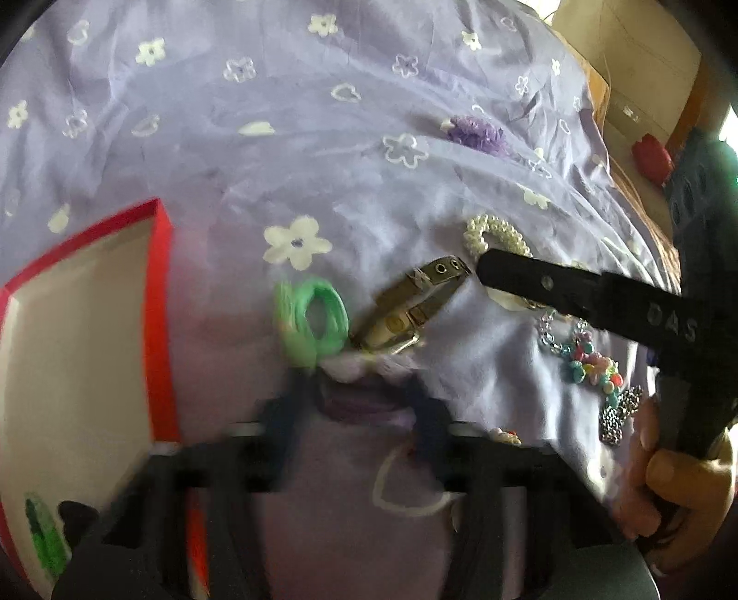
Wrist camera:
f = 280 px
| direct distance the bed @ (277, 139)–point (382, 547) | 298 mm |
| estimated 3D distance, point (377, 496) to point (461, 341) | 95 mm |
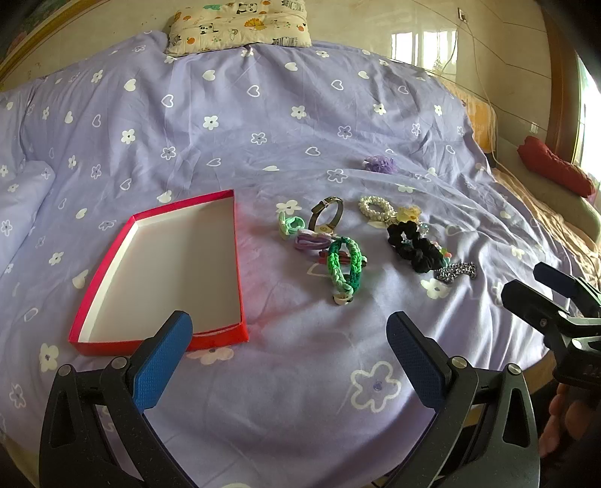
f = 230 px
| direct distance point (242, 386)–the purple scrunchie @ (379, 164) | 495 mm |
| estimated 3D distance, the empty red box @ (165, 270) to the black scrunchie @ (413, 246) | 329 mm |
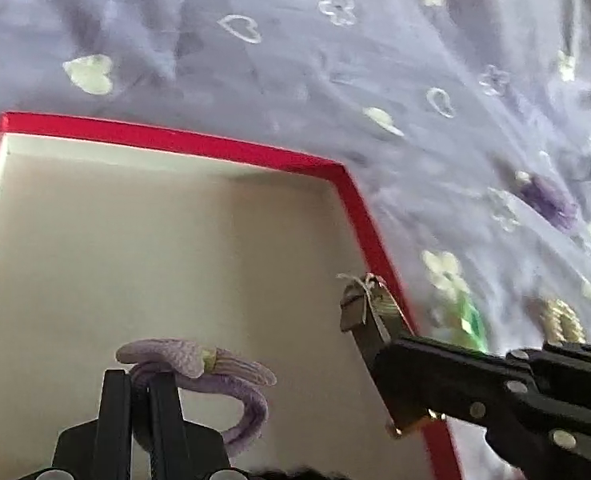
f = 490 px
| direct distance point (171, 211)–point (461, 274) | 214 mm |
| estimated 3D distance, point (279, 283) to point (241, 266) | 22 mm |
